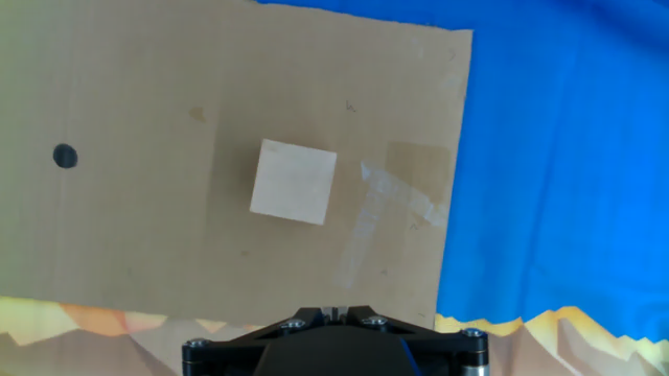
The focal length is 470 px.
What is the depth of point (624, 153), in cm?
44.4
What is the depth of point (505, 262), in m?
0.446
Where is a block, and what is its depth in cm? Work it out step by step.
Pixel: (296, 167)
Edges: (256, 175), (330, 189)
Span in pixels = √((330 − 256)² + (189 − 175)²) = 75 px
Actual span ≈ 5.9 cm
Depth = focal length × actual span ÷ span in pixels = 470 × 5.9 ÷ 75 = 37.0 cm
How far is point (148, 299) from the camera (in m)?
0.434
